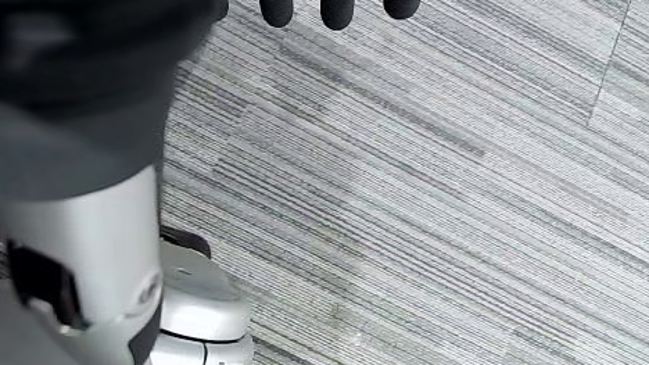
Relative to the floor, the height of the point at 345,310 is 0.0 cm.
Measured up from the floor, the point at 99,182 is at 50.7 cm.
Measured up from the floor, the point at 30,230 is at 50.4 cm.
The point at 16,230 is 50.4 cm above the floor.
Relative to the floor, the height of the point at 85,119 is 51.6 cm.
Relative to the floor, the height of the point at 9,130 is 52.1 cm.
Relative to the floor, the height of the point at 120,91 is 51.5 cm.
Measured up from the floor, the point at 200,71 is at 0.0 cm.
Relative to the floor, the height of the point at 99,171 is 50.9 cm.
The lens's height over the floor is 57.9 cm.
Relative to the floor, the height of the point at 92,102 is 51.7 cm.
